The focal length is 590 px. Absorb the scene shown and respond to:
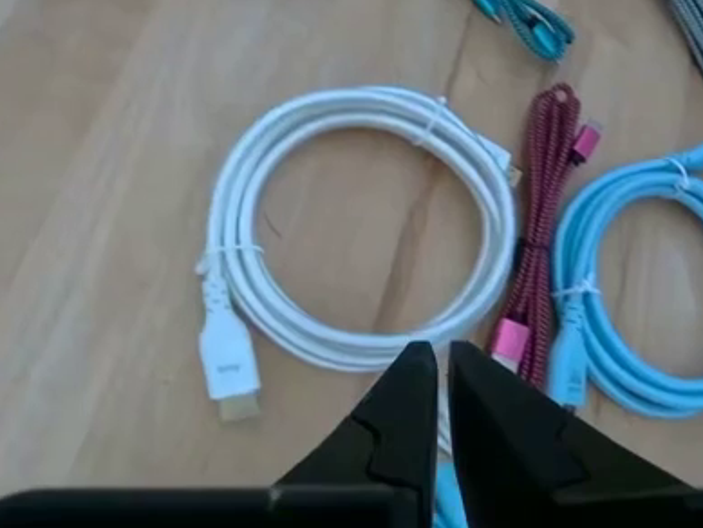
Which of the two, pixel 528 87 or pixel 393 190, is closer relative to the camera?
pixel 393 190

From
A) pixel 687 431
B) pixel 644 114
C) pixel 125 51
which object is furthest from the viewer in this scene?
pixel 644 114

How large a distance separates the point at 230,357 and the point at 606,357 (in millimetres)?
170

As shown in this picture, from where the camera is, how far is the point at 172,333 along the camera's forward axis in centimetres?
23.6

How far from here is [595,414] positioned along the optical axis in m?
0.27

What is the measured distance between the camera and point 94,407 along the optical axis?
22.4 cm

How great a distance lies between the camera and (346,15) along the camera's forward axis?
0.29 m

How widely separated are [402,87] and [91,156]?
14.4 cm

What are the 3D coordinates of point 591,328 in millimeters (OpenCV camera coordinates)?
(113, 30, 270)

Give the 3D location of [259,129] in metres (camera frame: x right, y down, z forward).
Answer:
(-0.039, -0.057, 0.250)

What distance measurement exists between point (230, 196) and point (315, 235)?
40mm

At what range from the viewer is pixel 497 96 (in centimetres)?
29.9

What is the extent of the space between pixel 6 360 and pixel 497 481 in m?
0.21

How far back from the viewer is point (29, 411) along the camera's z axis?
21.9 centimetres

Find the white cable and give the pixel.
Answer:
(342,225)

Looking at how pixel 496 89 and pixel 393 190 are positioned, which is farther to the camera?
pixel 496 89

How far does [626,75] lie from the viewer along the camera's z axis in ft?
1.06

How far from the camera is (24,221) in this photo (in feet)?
0.76
